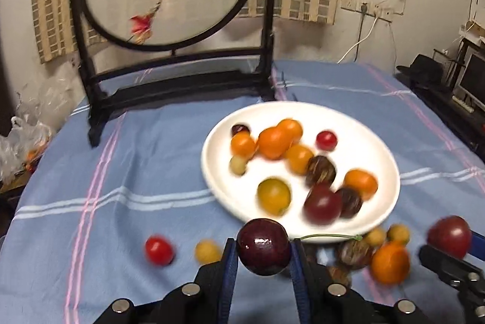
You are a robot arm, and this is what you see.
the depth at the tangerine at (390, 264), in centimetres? 18.7 centimetres, roughly.
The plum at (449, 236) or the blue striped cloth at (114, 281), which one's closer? It's the plum.
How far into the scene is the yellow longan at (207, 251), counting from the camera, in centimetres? About 20.4 centimetres from the camera.
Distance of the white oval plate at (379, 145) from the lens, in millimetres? The camera is 309 millimetres from the white oval plate at (379, 145).
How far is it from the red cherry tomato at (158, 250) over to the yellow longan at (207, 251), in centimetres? 4.7 centimetres
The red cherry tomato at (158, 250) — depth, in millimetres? Its depth is about 197 millimetres.
